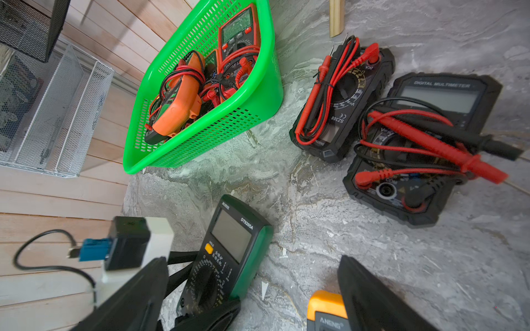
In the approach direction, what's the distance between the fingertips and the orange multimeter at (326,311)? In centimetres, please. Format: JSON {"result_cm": 2.7}
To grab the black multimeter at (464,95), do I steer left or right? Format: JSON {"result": "right"}
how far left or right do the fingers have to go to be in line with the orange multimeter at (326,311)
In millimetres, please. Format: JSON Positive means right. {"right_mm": 61}
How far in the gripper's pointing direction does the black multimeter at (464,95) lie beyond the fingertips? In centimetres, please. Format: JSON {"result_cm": 8.6}
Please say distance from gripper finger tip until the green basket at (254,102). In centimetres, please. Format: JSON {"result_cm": 19.6}
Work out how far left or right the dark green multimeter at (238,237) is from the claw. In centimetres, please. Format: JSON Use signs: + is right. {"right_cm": -2.1}
